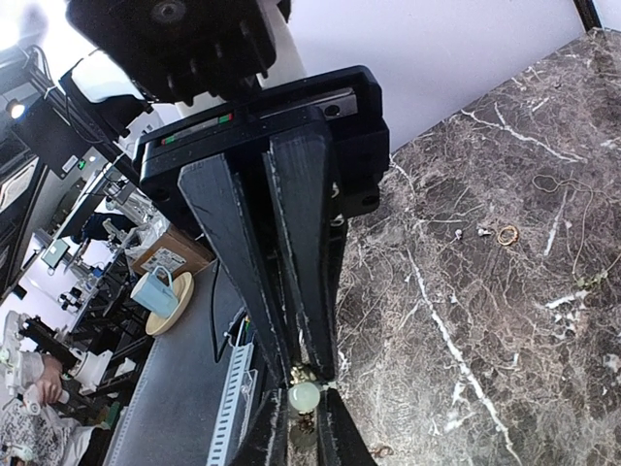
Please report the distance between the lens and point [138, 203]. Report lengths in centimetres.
91.6 cm

